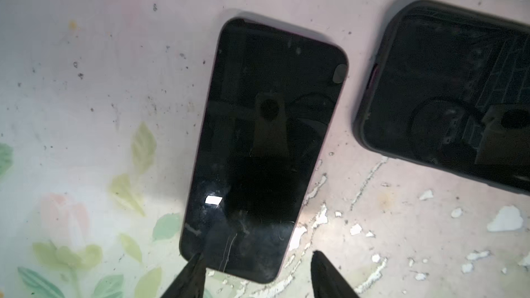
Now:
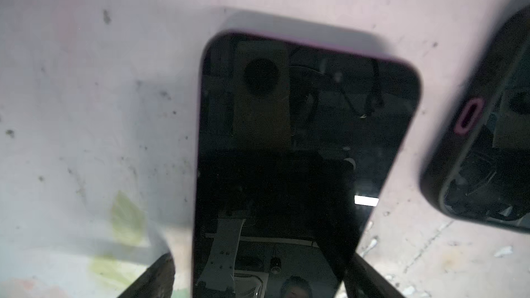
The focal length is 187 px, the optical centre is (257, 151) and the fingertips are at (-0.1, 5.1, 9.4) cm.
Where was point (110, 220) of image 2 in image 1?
[131, 146]
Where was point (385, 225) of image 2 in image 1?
[331, 163]
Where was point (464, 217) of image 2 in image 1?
[380, 150]
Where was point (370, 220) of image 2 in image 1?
[319, 159]
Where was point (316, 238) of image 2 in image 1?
[283, 167]
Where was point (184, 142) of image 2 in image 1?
[191, 88]
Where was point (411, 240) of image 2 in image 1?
[352, 179]
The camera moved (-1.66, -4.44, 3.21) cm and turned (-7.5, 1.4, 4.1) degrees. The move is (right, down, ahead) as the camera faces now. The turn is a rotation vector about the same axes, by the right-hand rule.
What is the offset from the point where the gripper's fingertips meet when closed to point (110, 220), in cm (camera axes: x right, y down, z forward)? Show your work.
In image 1: (131, 146)
Lens distortion: small
With the camera's turn undone = (131, 146) rotated by (7.5, -1.4, -4.1) degrees = (122, 130)
Disparity in y = 130 - 220 = -90 px
Pixels from centre = 130 - 151 = -21 px
Depth = (focal length * move down - pixels from centre * move ahead) / disparity = (187 * (-4.44) - (-21) * 3.21) / (-90) = (-830.28 - (-67.41)) / (-90) = -762.87 / (-90) = 8.5 cm
Right of the camera ~ -6.7 cm
Down from the camera ~ 2.9 cm
Offset = (right, down, depth) - fingertips = (-6.7, 2.9, 8.5) - (-0.1, 5.1, 9.4) = (-6.6, -2.2, -0.9) cm
Between the fingers? no
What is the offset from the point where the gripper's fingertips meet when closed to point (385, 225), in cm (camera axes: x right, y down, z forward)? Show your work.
In image 1: (331, 163)
Lens distortion: small
With the camera's turn undone = (331, 163) rotated by (7.5, -1.4, -4.1) degrees = (326, 133)
Disparity in y = 133 - 225 = -92 px
Pixels from centre = 133 - 151 = -18 px
Depth = (focal length * move down - pixels from centre * move ahead) / disparity = (187 * (-4.44) - (-18) * 3.21) / (-92) = (-830.28 - (-57.78)) / (-92) = -772.5 / (-92) = 8.4 cm
Right of the camera ~ 5.8 cm
Down from the camera ~ 3.1 cm
Offset = (right, down, depth) - fingertips = (5.8, 3.1, 8.4) - (-0.1, 5.1, 9.4) = (5.9, -2.0, -1.0) cm
Between the fingers? no
